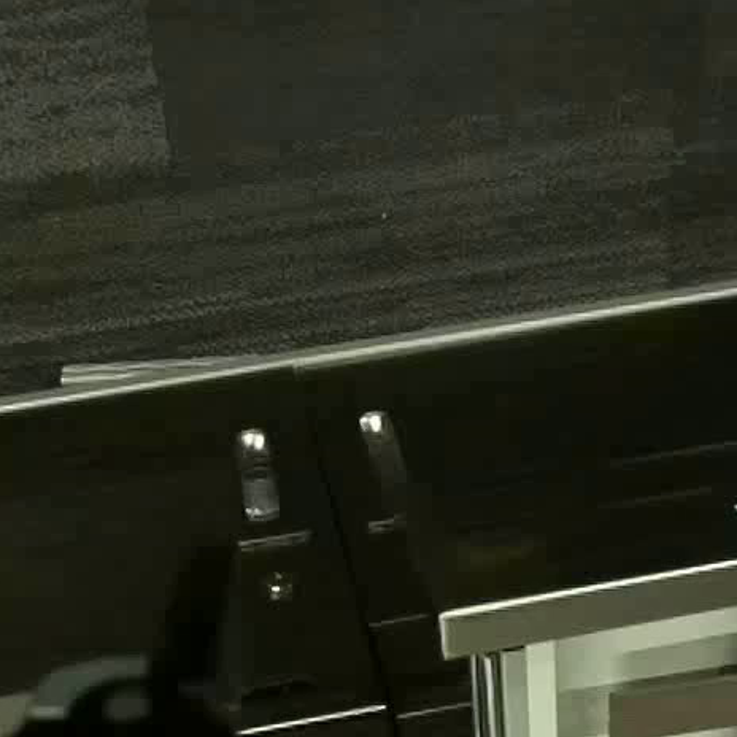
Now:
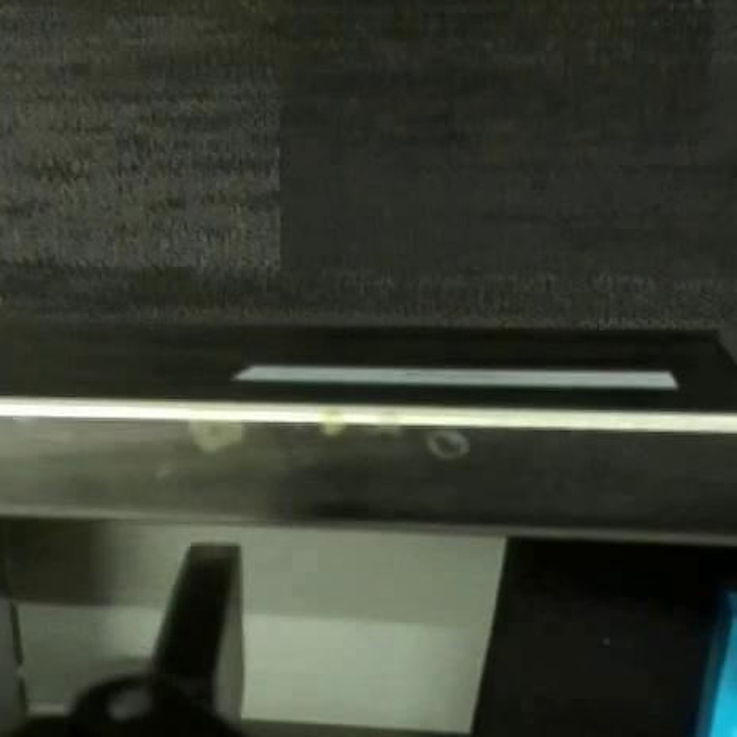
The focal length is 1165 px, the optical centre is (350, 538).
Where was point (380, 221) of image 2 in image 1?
[254, 100]
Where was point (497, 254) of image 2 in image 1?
[363, 115]
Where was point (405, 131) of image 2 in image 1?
[265, 12]
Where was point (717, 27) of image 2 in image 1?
out of view
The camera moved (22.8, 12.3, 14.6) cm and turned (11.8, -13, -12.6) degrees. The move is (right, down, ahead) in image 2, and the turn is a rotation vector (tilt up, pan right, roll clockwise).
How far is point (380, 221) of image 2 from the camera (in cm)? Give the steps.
Same point in image 1: (254, 100)
Lens distortion: small
Without the rotation = (254, 100) rotated by (-11.8, 13, 12.6) degrees = (586, 371)
Shift in x = 586 − 380 = 206 px
Pixels from centre = 586 − 350 = 236 px
Depth = (focal length × move right − pixels from centre × move ahead) / shift = (1165 × 22.8 − 236 × 14.6) / 206 = (26562 − 3445.6) / 206 = 23116.4 / 206 = 112.2 cm
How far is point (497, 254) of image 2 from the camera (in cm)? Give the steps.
Same point in image 1: (363, 115)
Lens distortion: small
Without the rotation = (363, 115) rotated by (-11.8, 13, 12.6) degrees = (690, 402)
Shift in x = 690 − 497 = 193 px
Pixels from centre = 690 − 350 = 340 px
Depth = (focal length × move right − pixels from centre × move ahead) / shift = (1165 × 22.8 − 340 × 14.6) / 193 = (26562 − 4964) / 193 = 21598 / 193 = 111.9 cm
